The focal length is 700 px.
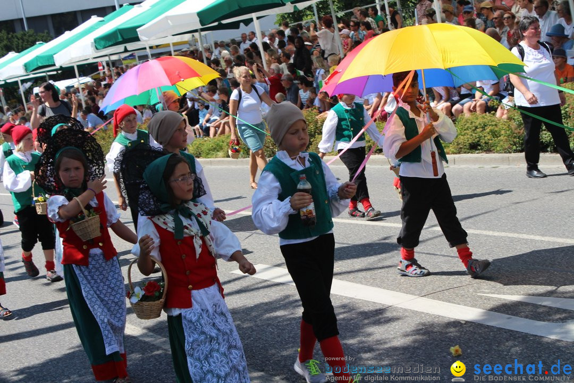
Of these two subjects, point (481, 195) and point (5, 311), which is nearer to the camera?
point (5, 311)

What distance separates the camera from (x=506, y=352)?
447cm

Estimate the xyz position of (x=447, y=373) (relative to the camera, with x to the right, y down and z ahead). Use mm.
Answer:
(1002, 1135, 4344)

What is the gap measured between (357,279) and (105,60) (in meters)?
31.7

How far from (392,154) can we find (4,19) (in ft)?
194

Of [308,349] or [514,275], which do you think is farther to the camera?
[514,275]

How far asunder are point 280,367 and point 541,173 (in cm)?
602

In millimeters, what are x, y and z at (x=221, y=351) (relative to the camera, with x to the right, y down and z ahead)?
(-375, 913, 3986)

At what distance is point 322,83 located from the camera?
16.1 metres

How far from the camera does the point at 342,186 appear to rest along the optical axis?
441cm

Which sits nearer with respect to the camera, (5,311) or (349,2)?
(5,311)

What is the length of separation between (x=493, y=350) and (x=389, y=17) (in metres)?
16.3

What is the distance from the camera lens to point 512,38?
1315 cm

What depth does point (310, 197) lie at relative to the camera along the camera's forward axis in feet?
13.4

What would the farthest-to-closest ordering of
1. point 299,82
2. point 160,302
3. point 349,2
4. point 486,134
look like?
point 349,2 > point 299,82 > point 486,134 > point 160,302

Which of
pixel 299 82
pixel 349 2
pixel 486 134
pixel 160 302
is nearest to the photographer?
pixel 160 302

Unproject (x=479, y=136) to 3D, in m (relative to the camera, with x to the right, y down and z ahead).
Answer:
(3.22, -0.92, 11.67)

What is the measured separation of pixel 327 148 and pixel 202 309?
512 centimetres

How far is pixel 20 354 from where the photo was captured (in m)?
6.07

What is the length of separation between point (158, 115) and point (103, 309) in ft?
5.39

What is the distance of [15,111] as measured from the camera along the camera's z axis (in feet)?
101

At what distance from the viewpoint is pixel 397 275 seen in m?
6.45

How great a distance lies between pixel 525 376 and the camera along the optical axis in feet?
13.6
